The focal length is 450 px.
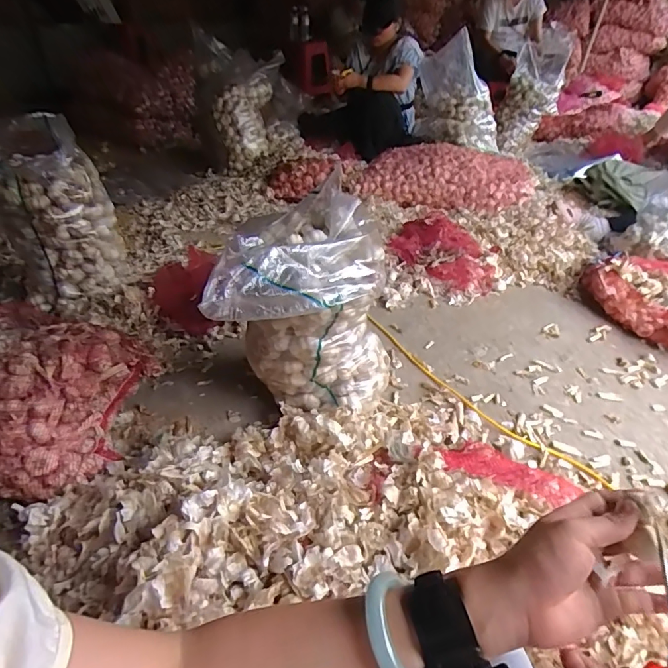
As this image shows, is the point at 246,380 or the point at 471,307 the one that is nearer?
the point at 246,380

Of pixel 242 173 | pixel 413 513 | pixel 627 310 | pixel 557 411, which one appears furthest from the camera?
pixel 242 173

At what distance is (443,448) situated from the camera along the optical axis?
987 mm

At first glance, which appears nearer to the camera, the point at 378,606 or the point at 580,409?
the point at 378,606

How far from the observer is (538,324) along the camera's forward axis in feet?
4.617

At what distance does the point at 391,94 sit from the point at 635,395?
182.2 cm

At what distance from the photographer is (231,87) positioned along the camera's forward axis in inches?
77.53

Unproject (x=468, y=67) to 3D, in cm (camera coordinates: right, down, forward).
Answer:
(74.5, -147.4, 246.7)

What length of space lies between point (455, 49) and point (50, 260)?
2215 mm

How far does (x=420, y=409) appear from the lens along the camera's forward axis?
1.100m

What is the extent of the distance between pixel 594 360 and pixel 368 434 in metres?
0.773

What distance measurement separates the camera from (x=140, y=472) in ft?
2.776

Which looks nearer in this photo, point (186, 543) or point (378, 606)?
point (378, 606)

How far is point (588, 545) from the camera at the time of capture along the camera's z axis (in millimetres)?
292

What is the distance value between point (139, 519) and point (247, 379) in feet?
1.467

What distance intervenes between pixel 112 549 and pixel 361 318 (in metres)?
0.583

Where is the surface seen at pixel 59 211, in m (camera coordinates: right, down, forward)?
(-0.697, -0.312, 1.132)

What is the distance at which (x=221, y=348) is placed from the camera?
4.064ft

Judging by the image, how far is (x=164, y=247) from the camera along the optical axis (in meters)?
1.649

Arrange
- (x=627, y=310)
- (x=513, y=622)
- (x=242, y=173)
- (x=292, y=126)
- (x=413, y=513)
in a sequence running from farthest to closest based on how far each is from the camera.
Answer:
(x=292, y=126)
(x=242, y=173)
(x=627, y=310)
(x=413, y=513)
(x=513, y=622)

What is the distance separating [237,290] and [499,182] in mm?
1650

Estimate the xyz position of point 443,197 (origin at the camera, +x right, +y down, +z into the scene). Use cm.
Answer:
(48.5, -60.3, 197.5)

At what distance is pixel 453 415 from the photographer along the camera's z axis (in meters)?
1.077
